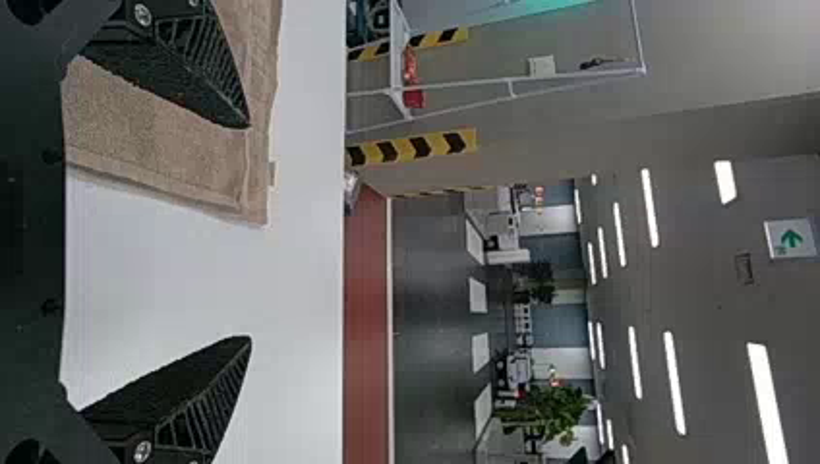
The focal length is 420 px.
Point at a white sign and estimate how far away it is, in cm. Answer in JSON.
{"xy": [790, 234], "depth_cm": 246.6}
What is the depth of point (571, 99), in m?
2.05
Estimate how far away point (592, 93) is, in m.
2.03
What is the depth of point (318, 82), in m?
0.55
